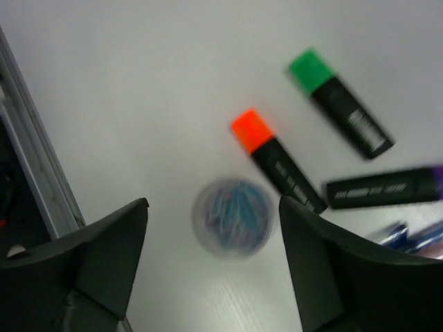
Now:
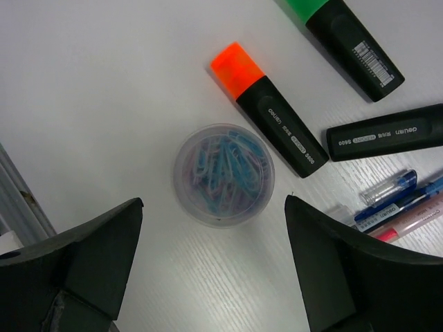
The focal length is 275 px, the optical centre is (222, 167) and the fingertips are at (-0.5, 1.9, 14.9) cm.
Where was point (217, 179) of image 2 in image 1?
[228, 220]
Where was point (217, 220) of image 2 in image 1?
[225, 254]
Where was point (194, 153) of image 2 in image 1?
[211, 198]
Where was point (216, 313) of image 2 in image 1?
out of view
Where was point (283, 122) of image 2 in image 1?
[288, 174]
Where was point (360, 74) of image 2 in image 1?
[355, 137]
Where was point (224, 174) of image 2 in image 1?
[234, 216]
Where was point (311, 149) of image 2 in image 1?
[312, 198]
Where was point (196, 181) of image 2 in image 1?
[211, 220]
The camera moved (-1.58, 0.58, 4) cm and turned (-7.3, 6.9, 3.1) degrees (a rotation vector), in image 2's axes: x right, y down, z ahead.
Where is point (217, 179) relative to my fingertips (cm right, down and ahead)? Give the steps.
Match in image 1: (228, 220)
Lens distortion: small
Corrected for the turn = (228, 220) rotated by (7.3, -6.9, -3.1) degrees = (197, 185)
Disparity in x = 197 - 217 = -20 px
Pixels from centre = 197 - 222 = -25 px
Depth = (focal length × move right - pixels from centre × move ahead) / disparity = (275 × (-1.58) - (-25) × 4) / (-20) = (-434.5 - (-100)) / (-20) = -334.5 / (-20) = 16.7 cm
Right of the camera = (x - centre x) × depth / focal length = (217 - 222) × 16.7 / 275 = -0.3 cm
Down from the camera = (y - centre y) × depth / focal length = (179 - 167) × 16.7 / 275 = 0.7 cm
From the fingertips = (right, down, depth) - fingertips = (-0.3, 0.7, 16.7) - (-0.5, 1.9, 14.9) = (0.2, -1.2, 1.8) cm
If I closed now, would that point be between the fingertips? no
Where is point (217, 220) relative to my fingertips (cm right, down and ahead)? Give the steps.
Match in image 1: (225, 254)
Lens distortion: small
Corrected for the turn = (225, 254) rotated by (7.3, -6.9, -3.1) degrees = (196, 218)
Disparity in x = 196 - 217 = -21 px
Pixels from centre = 196 - 222 = -26 px
Depth = (focal length × move right - pixels from centre × move ahead) / disparity = (275 × (-1.58) - (-26) × 4) / (-21) = (-434.5 - (-104)) / (-21) = -330.5 / (-21) = 15.7 cm
Right of the camera = (x - centre x) × depth / focal length = (217 - 222) × 15.7 / 275 = -0.3 cm
Down from the camera = (y - centre y) × depth / focal length = (220 - 167) × 15.7 / 275 = 3.0 cm
From the fingertips = (right, down, depth) - fingertips = (-0.3, 3.0, 15.7) - (-0.5, 1.9, 14.9) = (0.2, 1.1, 0.8) cm
If I closed now, would that point be between the fingertips? maybe
